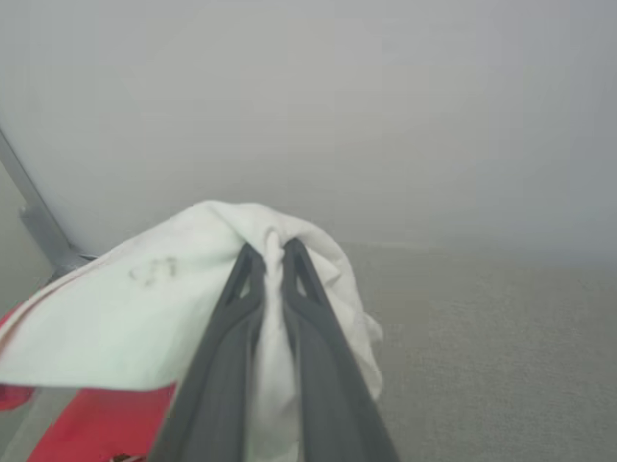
**Quick one: pixel x=412, y=85 nearer the lens than pixel x=466, y=460? Write 1 for yes and 0 for no.**
0

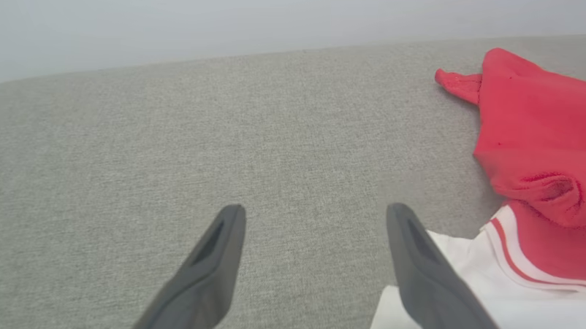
**Quick one: pixel x=249, y=320 nearer the lens than pixel x=14, y=199? Write 1 for yes and 0 for no.**
1

